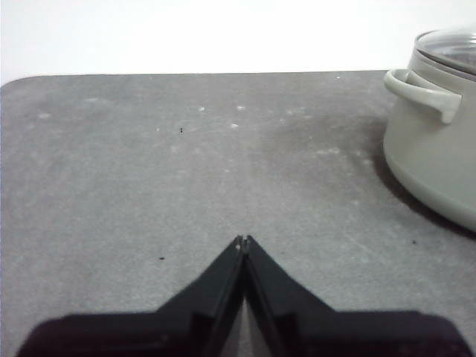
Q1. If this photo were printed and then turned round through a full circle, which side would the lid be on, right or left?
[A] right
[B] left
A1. A

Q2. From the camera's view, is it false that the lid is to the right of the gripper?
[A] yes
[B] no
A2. B

